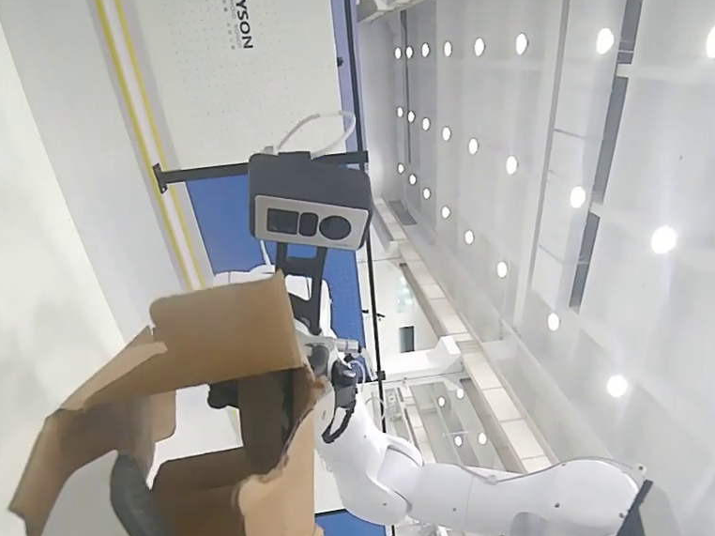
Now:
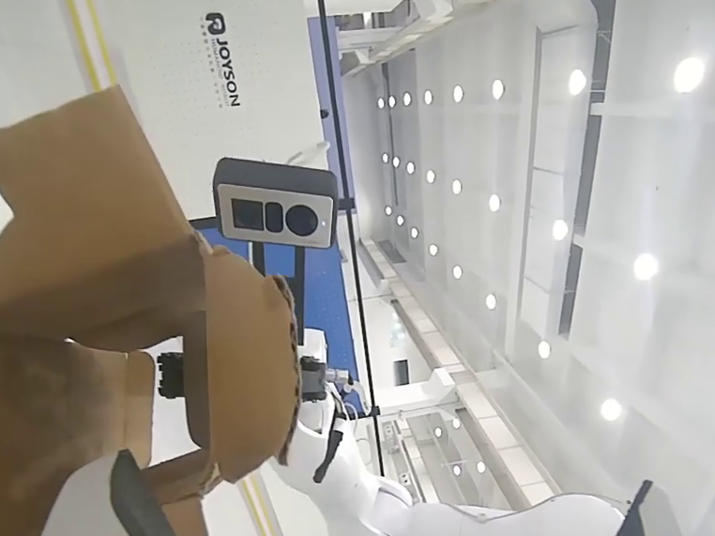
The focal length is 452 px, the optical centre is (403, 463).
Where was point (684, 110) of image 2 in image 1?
[713, 77]
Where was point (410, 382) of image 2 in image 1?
[415, 349]
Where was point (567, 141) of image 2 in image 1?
[590, 103]
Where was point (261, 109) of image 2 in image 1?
[274, 53]
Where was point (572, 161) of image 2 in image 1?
[595, 125]
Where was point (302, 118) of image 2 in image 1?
[317, 66]
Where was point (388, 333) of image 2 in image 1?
[396, 298]
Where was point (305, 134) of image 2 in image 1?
[320, 85]
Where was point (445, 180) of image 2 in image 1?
[461, 139]
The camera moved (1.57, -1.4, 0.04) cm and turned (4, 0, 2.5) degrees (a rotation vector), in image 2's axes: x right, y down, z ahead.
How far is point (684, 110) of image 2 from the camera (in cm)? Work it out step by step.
Same point in image 1: (713, 77)
Lens distortion: too large to triangulate
Depth ≈ 380.7 cm
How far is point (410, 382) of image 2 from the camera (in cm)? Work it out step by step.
Same point in image 1: (415, 349)
Lens distortion: small
Without the rotation = (415, 349) rotated by (-4, 0, -2.5) degrees = (411, 382)
Shift in x = 411 - 410 = 1 px, too small to triangulate
Depth ≈ 744.0 cm
